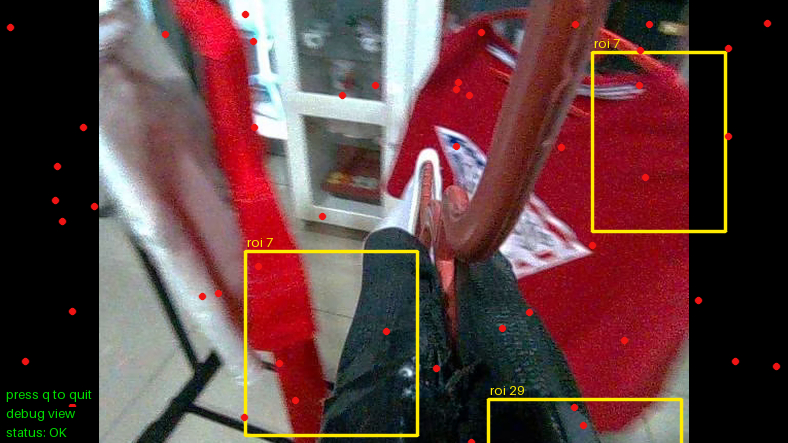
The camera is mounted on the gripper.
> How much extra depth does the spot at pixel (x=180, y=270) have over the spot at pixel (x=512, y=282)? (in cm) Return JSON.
{"answer_cm": 36.7}
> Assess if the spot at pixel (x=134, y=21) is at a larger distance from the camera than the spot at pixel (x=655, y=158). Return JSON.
{"answer": true}
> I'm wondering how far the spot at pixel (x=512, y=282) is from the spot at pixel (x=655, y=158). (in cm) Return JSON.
{"answer_cm": 30.1}
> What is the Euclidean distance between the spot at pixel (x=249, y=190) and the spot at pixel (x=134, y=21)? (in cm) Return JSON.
{"answer_cm": 22.1}
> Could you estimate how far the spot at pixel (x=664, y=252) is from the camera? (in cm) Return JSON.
{"answer_cm": 32.4}
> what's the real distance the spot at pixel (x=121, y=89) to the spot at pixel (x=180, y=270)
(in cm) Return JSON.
{"answer_cm": 18.6}
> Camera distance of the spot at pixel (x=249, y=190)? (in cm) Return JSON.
{"answer_cm": 34.9}
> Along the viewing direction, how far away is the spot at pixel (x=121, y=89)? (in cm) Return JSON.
{"answer_cm": 38.8}
